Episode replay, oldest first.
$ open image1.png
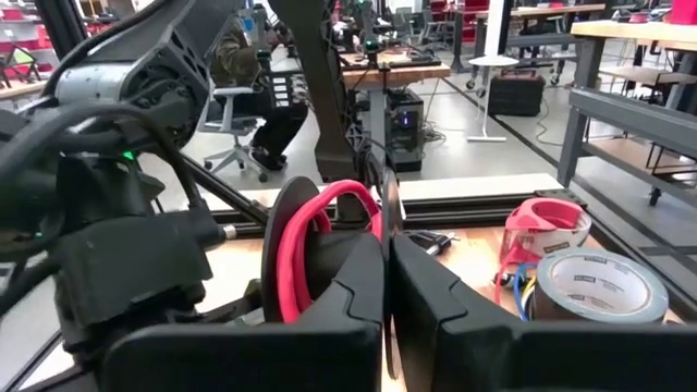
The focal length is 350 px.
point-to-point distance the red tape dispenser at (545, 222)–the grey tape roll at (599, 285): 12.8cm.
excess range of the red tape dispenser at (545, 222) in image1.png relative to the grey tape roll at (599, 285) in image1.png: 11.5cm.
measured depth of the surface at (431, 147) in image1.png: 311.6cm.
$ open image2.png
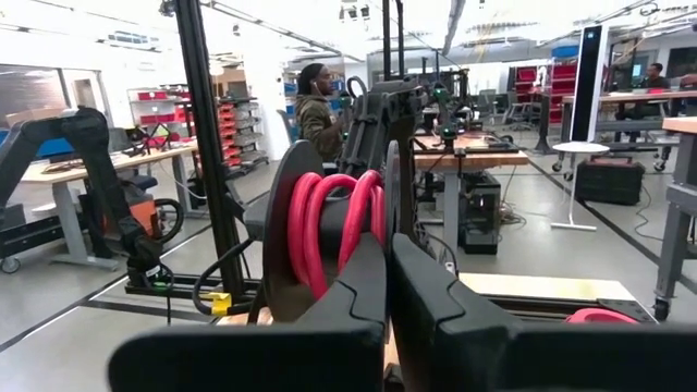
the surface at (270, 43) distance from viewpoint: 537.3cm.
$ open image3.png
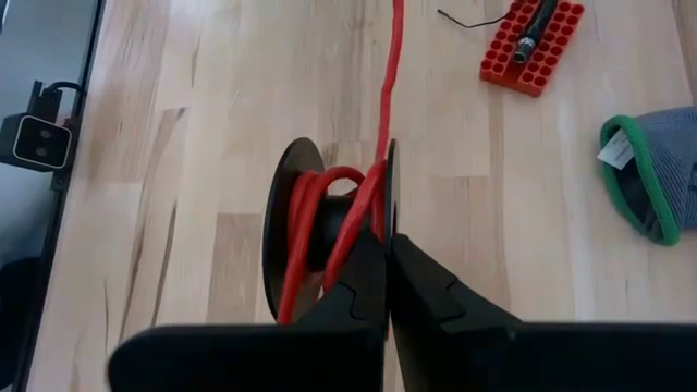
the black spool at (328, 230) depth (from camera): 10.9cm.
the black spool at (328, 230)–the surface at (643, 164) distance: 18.9cm.
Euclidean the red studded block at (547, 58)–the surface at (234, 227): 26.3cm.
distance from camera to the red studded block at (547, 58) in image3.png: 23.4cm.
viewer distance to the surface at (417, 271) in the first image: 7.8cm.
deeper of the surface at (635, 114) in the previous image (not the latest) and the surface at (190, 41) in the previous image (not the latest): The surface at (635, 114) in the previous image (not the latest).
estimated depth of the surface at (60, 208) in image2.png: 269.3cm.
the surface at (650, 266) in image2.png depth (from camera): 227.4cm.
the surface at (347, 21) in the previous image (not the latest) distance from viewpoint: 531.6cm.
